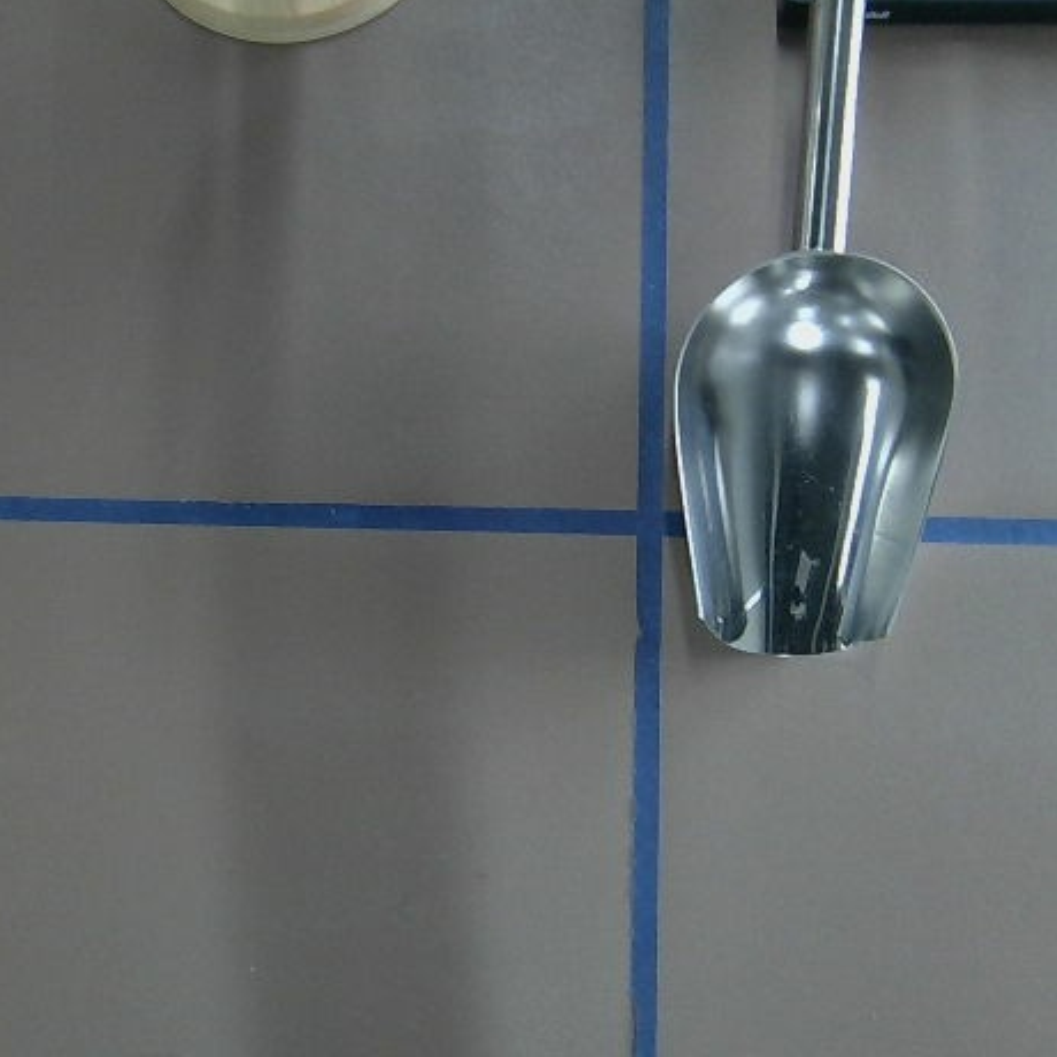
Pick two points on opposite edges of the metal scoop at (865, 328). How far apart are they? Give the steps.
True size: about 8.2 cm
Endpoints: (714, 300), (951, 345)
Size in the image = sqrt((951 - 714)^2 + (345 - 300)^2) = 241 px
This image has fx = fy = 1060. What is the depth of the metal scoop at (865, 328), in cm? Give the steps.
Depth = focal length * true size / size in the image = 1060 * 8.2 / 241 = 36.1 cm
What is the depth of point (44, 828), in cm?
43.2
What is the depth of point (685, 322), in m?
0.425
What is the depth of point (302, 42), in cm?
44.9
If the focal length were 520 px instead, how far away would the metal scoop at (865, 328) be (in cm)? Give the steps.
Depth = focal length * true size / size in the image = 520 * 8.2 / 241 = 17.7 cm
